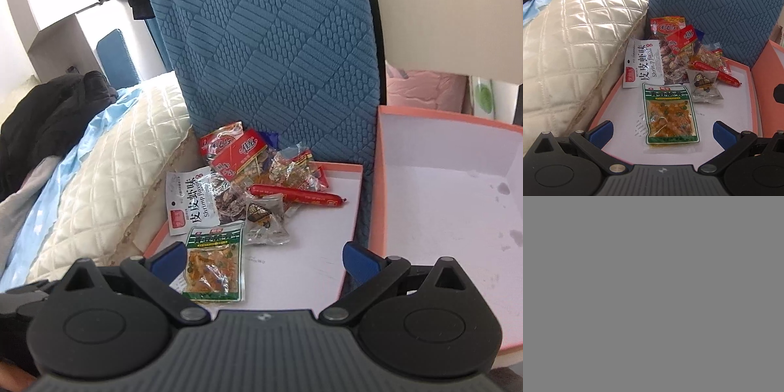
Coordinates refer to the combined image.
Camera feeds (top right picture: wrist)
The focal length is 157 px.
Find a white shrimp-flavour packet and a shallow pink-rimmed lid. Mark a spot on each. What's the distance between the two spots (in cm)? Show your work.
White shrimp-flavour packet: at (643, 65), depth ≈ 36.2 cm
Shallow pink-rimmed lid: at (753, 101), depth ≈ 35.2 cm
Gap in the image plane ≈ 28.5 cm
Depth gap = 36.2 − 35.2 = 1.0 cm
Total distance = √(gap in the image plane² + depth gap²) = √(28.5² + 1.0²) = 28.5 cm
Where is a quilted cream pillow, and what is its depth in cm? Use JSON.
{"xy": [560, 59], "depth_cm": 19.4}
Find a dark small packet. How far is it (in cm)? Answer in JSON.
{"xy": [704, 85], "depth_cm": 34.8}
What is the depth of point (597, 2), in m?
0.312
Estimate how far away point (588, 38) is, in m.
0.245
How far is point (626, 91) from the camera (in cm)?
33.7
